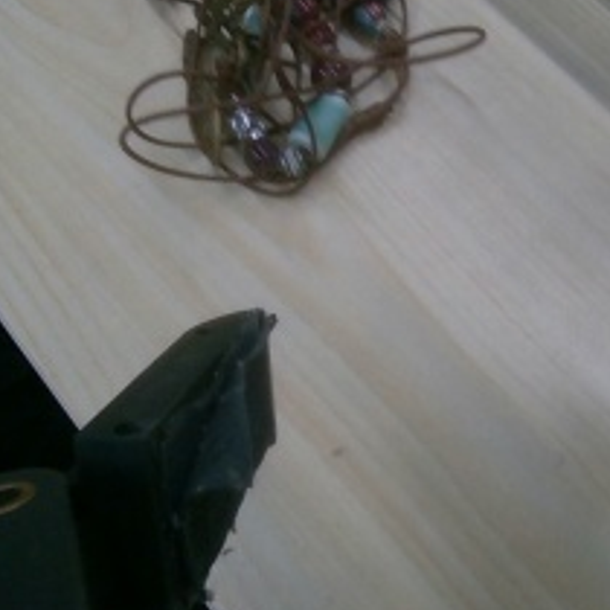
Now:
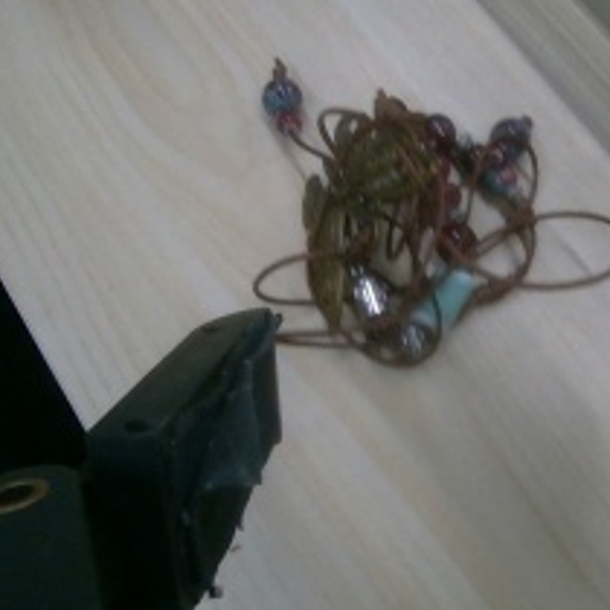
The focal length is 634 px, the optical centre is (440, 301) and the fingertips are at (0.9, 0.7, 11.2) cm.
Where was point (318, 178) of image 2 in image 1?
[192, 30]
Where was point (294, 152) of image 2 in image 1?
[169, 13]
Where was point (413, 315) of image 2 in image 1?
[290, 136]
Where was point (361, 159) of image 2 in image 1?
out of view
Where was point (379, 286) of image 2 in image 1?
[257, 118]
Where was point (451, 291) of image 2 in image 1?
[325, 113]
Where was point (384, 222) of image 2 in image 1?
[253, 53]
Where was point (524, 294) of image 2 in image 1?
[401, 120]
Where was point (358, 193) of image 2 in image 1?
[224, 25]
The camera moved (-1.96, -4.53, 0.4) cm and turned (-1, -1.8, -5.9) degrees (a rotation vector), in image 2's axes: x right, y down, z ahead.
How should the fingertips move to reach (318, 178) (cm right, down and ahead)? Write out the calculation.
Match in image 1: (192, 30)
Lens distortion: small
With the camera's turn undone = (192, 30) rotated by (1, 1.8, 5.9) degrees = (242, -3)
Parallax in y = -3 - 178 = -181 px
Pixels from centre = -3 - 301 = -304 px
Depth = (focal length * move down - pixels from centre * move ahead) / parallax = (634 * (-4.53) - (-304) * 0.4) / (-181) = (-2872.02 - (-121.6)) / (-181) = -2750.42 / (-181) = 15.2 cm
Right of the camera = (x - centre x) * depth / focal length = (318 - 440) * 15.2 / 634 = -2.9 cm
Down from the camera = (y - centre y) * depth / focal length = (178 - 301) * 15.2 / 634 = -2.9 cm
From the fingertips = (right, down, depth) - fingertips = (-2.9, -2.9, 15.2) - (0.9, 0.7, 11.2) = (-3.8, -3.6, 4.0) cm
Would the fingertips close on that exact spot? no
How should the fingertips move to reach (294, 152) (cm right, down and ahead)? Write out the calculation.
Match in image 1: (169, 13)
Lens distortion: small
With the camera's turn undone = (169, 13) rotated by (1, 1.8, 5.9) degrees = (221, -22)
Parallax in y = -22 - 152 = -174 px
Pixels from centre = -22 - 301 = -323 px
Depth = (focal length * move down - pixels from centre * move ahead) / parallax = (634 * (-4.53) - (-323) * 0.4) / (-174) = (-2872.02 - (-129.2)) / (-174) = -2742.82 / (-174) = 15.8 cm
Right of the camera = (x - centre x) * depth / focal length = (294 - 440) * 15.8 / 634 = -3.6 cm
Down from the camera = (y - centre y) * depth / focal length = (152 - 301) * 15.8 / 634 = -3.7 cm
From the fingertips = (right, down, depth) - fingertips = (-3.6, -3.7, 15.8) - (0.9, 0.7, 11.2) = (-4.5, -4.4, 4.6) cm
Would the fingertips close on that exact spot? no
